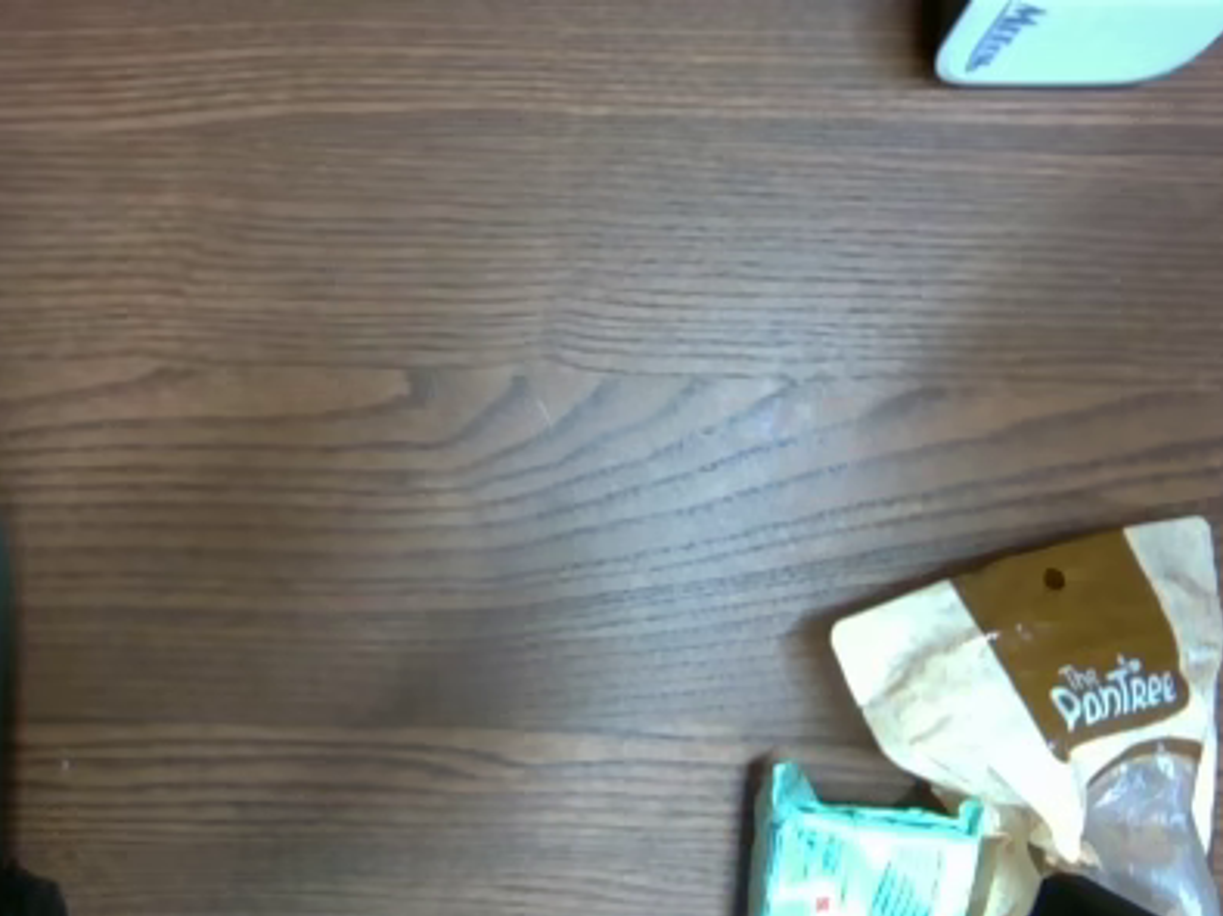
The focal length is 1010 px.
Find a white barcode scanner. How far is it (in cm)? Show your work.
Position in the image: (982, 48)
Edge pixels: (942, 43), (1209, 43)
Size in the image = 1209 - 942 = 267 px
Physical size: about 8.5 cm
Distance from the camera = focal length * physical size / size in the image = 1010 * 8.5 / 267 = 32.2 cm
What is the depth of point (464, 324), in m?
0.345
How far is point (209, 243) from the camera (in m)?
0.341
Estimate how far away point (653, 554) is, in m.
0.349
